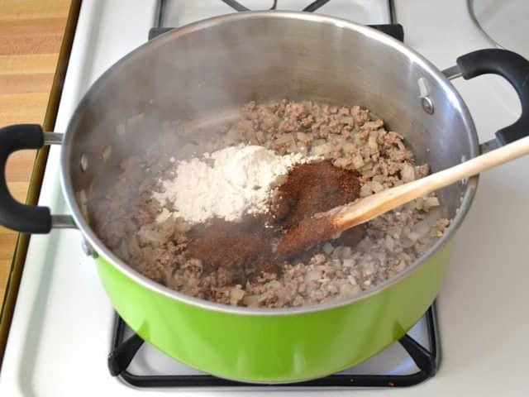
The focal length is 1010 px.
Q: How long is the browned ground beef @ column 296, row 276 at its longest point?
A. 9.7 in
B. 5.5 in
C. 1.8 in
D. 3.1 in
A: A
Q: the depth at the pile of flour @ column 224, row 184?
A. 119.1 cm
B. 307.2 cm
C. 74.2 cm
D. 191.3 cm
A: C
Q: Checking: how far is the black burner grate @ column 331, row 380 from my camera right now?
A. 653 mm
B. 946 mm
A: A
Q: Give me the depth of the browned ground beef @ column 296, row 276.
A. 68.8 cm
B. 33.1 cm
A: A
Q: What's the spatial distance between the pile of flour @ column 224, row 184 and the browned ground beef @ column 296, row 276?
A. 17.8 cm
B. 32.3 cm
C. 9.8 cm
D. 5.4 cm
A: C
